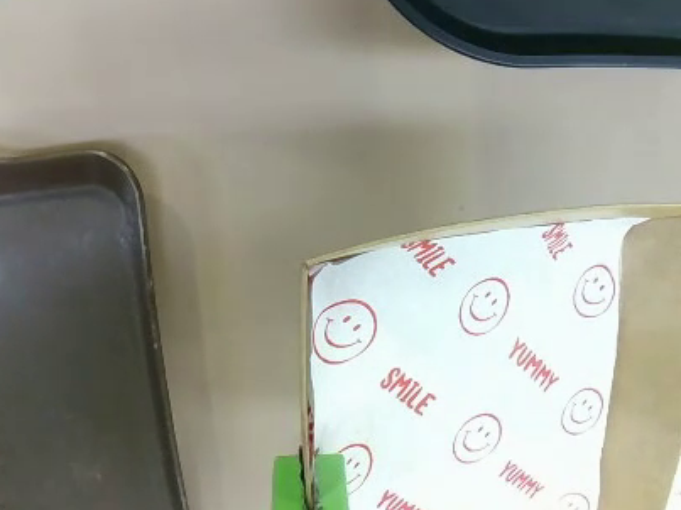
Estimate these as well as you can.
What's the distance to the spot at (141, 428) from the camera position? I need it in cm. No need to be exact. Don't use digits.
Answer:
thirty-five centimetres
How big is the depth gap between the spot at (350, 34) and the spot at (409, 330)? I need it in cm. No need to be exact. Don't use digits.
Answer:
sixteen centimetres
distance camera the spot at (453, 186)
I need it in cm. No need to be exact. Don't use digits.
Answer:
thirty-three centimetres
Can you tell how far the spot at (664, 189) is from the camera? I need it in cm. No need to be exact. Don't use digits.
Answer:
thirty-four centimetres
From this vantage point, how far off is the spot at (632, 193)? I need it in cm. No need to be exact. Don't use digits.
Answer:
thirty-four centimetres
Let me know the depth of the spot at (428, 313). I need it in cm. No need to be exact. Don't use digits.
Answer:
sixteen centimetres
Distance of the spot at (428, 313) relative to the spot at (632, 193)? I need it in cm. No need to be exact. Don't use digits.
Answer:
twenty-four centimetres
